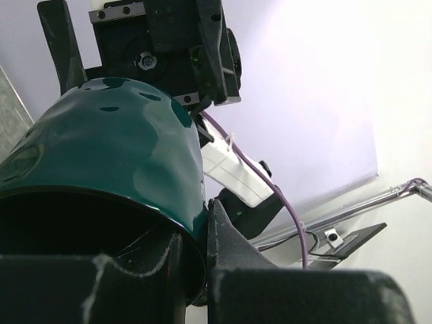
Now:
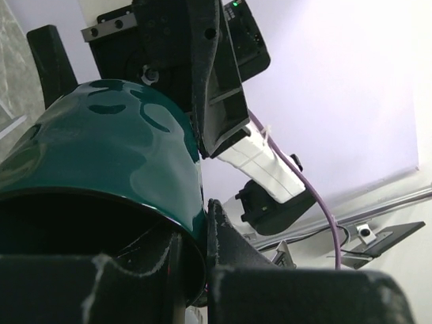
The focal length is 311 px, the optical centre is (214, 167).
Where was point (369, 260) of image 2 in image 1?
[338, 261]
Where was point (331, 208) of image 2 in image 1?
[301, 214]
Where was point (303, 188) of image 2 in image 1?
[271, 192]
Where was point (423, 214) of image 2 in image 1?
[385, 216]
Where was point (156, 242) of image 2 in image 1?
on the gripper
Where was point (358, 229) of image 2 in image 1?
[326, 234]
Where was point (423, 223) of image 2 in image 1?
[385, 224]
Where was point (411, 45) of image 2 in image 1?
[365, 59]
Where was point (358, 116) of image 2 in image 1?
[321, 125]
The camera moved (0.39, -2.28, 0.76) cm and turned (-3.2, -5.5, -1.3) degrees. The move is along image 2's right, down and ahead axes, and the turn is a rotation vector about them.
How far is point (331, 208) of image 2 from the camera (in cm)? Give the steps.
Same point in image 1: (301, 214)
Lens distortion: small
With the camera's turn undone = (301, 214) rotated by (3.2, 5.5, 1.3) degrees = (332, 200)
Parallax in y = 200 - 208 = -8 px, too small to triangulate
Depth by eye ~ 99.4 cm
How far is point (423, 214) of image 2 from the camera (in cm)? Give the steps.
Same point in image 1: (385, 216)
Lens distortion: small
With the camera's turn undone = (385, 216) rotated by (3.2, 5.5, 1.3) degrees = (424, 205)
Parallax in y = 205 - 214 = -9 px, too small to triangulate
Depth by eye ~ 102.8 cm
